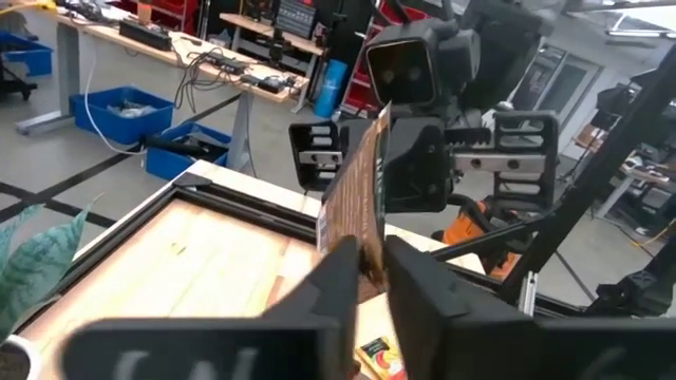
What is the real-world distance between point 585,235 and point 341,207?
15.160ft

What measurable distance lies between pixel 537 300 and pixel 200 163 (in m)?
0.85

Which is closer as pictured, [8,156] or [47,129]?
[8,156]

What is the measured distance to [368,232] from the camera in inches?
4.11

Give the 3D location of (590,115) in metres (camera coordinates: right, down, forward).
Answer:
(3.235, -1.003, 4.374)

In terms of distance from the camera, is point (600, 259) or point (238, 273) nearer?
point (238, 273)

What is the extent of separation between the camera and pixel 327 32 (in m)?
4.06

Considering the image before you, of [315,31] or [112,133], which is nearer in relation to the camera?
[112,133]

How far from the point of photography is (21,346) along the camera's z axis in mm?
311

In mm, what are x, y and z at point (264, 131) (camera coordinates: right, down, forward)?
(-773, -626, 3471)

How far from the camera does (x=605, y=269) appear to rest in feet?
10.49

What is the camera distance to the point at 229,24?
4.13m

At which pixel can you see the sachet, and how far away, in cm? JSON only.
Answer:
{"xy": [357, 195], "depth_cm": 11.5}

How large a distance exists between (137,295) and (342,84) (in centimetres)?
416.5

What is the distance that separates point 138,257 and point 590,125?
5.43 metres

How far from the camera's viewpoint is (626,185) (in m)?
4.39

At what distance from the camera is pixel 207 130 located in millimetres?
2558

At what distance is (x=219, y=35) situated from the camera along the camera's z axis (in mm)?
4229
